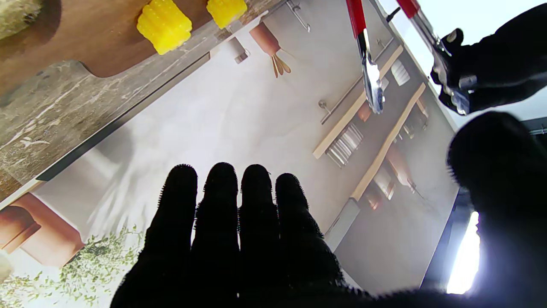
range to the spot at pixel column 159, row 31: 22.6 cm
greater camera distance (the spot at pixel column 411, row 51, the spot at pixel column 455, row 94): the spot at pixel column 411, row 51
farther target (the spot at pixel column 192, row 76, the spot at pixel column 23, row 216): the spot at pixel column 192, row 76
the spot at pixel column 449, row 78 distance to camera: 26.2 cm
